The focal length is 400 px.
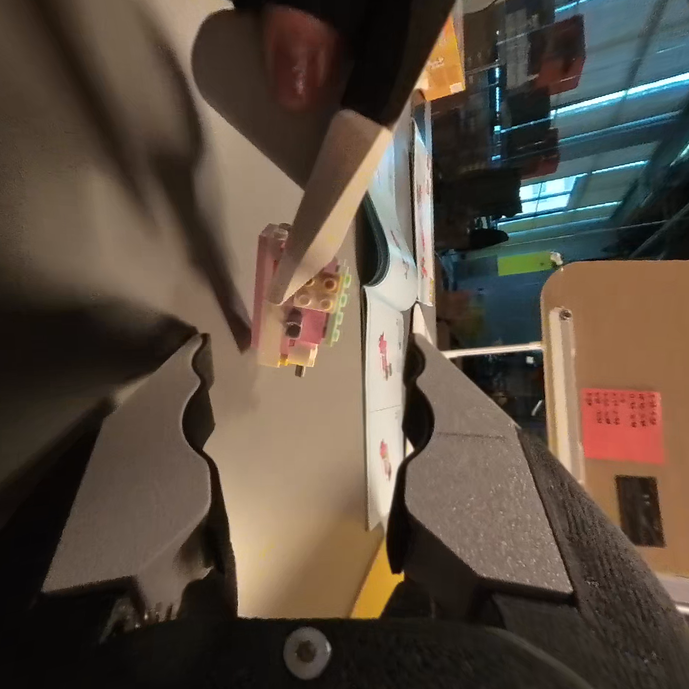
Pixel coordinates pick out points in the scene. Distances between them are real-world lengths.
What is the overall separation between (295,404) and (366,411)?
0.384ft

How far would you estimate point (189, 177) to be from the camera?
0.151 m

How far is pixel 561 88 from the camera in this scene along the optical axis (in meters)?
3.846

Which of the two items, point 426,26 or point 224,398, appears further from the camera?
point 224,398

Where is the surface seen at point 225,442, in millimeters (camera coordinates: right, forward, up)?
(-49, 159, -41)

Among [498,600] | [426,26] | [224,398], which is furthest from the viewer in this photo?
[224,398]

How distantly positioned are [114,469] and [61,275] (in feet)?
0.189

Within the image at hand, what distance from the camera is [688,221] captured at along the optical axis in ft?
15.693

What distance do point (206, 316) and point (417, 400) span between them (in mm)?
92

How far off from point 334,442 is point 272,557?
0.091 m

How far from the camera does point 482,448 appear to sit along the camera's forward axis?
87 mm

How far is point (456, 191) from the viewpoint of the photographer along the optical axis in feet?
13.051

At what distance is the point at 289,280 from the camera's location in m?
0.135

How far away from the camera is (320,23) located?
0.102 metres

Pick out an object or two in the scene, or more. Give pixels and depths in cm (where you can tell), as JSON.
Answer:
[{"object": "red sticker", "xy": [621, 425], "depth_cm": 46.6}, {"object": "instruction booklet", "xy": [384, 359], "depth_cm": 38.4}, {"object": "brick model", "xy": [298, 307]}]

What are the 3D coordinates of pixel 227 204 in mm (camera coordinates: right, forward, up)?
(-51, 174, 59)

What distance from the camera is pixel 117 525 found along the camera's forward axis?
0.212ft
